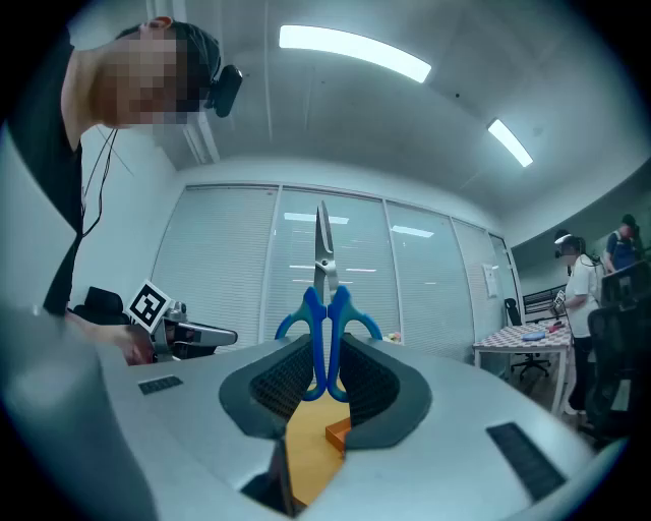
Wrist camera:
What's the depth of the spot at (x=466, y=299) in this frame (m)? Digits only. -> 1.371
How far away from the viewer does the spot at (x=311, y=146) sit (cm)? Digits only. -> 167.8
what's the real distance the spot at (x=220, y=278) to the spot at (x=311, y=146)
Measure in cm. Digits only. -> 181.8
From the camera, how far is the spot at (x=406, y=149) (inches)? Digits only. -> 78.8
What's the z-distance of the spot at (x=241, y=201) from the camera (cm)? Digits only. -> 128.6
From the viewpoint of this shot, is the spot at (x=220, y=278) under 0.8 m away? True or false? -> False.
